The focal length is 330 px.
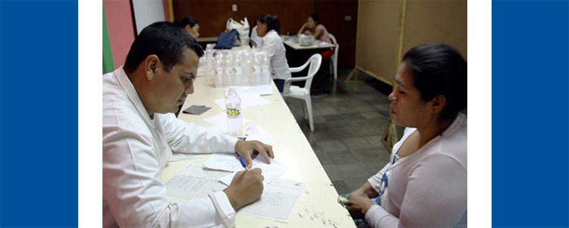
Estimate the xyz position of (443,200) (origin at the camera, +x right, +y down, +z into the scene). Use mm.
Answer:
(461, 250, 947)

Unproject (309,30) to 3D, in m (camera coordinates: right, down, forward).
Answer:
(0.53, -1.74, 6.86)

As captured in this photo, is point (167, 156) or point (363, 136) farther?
point (363, 136)

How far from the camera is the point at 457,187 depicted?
94 centimetres

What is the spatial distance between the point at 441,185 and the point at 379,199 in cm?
43

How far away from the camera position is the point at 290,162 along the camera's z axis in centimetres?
139

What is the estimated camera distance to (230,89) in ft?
7.01

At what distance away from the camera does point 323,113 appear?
4.39 m

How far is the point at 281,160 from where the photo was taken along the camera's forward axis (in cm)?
141

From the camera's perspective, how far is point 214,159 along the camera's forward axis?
141 centimetres

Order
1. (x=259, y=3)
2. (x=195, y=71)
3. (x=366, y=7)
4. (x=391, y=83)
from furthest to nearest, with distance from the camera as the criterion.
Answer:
(x=259, y=3) → (x=366, y=7) → (x=391, y=83) → (x=195, y=71)

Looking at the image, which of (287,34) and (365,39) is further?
(287,34)

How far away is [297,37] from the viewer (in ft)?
22.4

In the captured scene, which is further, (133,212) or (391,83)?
(391,83)

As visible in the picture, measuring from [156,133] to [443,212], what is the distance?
1.01m

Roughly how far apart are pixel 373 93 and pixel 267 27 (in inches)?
83.6

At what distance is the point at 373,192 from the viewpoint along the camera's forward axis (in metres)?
1.49

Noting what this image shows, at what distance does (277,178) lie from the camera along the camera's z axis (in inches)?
49.4

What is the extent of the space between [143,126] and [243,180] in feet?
1.16

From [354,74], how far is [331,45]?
47.8 inches

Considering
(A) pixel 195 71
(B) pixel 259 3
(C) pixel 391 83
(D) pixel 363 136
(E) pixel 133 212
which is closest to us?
(E) pixel 133 212

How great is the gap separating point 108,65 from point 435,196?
91.1 inches

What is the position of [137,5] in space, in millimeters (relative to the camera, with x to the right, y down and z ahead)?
(-1570, -1156, 3494)
